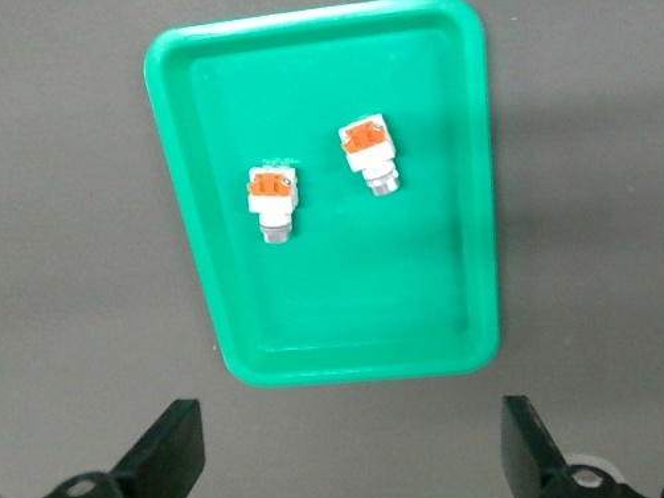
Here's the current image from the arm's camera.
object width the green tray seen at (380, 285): 26.2 cm
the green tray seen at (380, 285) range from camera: 49.1 cm
